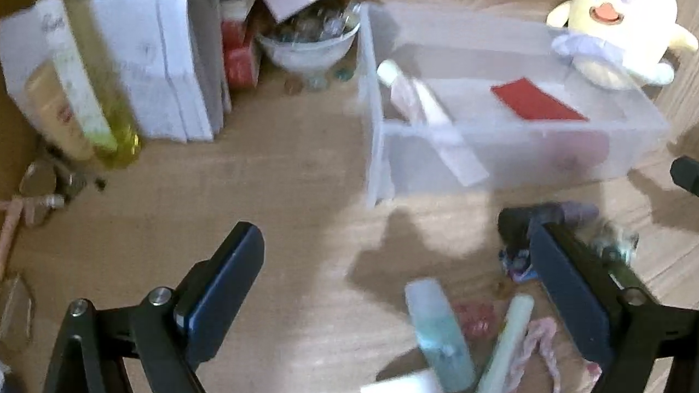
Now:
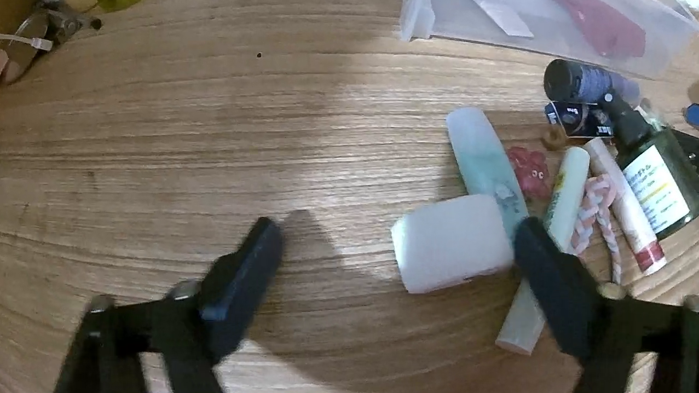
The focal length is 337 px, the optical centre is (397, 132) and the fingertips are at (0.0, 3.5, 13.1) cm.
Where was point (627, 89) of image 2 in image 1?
[582, 217]
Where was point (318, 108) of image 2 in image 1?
[300, 284]
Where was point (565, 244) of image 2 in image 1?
[499, 385]
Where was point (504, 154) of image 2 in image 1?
[453, 316]
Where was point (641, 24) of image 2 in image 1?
[604, 129]
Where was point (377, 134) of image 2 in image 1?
[350, 305]
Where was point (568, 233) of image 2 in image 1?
[502, 376]
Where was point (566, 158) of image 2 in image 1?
[510, 307]
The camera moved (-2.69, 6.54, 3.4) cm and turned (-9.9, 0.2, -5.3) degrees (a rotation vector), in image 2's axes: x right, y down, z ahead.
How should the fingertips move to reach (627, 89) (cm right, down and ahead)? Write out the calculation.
In image 1: (582, 217)
Lens distortion: too large to triangulate
Depth ≈ 19.9 cm
Right of the camera ≈ 16.4 cm
Down from the camera ≈ -3.0 cm
Offset = (right, down, depth) - fingertips = (16.4, -3.0, 19.9) - (0.0, 3.5, 13.1) = (16.4, -6.5, 6.8) cm
Between the fingers? no
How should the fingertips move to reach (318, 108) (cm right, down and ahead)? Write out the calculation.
In image 1: (300, 284)
Lens distortion: too large to triangulate
Depth ≈ 16.1 cm
Right of the camera = (x - centre x) × depth / focal length = (318 - 397) × 16.1 / 337 = -3.8 cm
Down from the camera = (y - centre y) × depth / focal length = (108 - 132) × 16.1 / 337 = -1.1 cm
Offset = (right, down, depth) - fingertips = (-3.8, -1.1, 16.1) - (0.0, 3.5, 13.1) = (-3.8, -4.6, 3.0) cm
Between the fingers? no
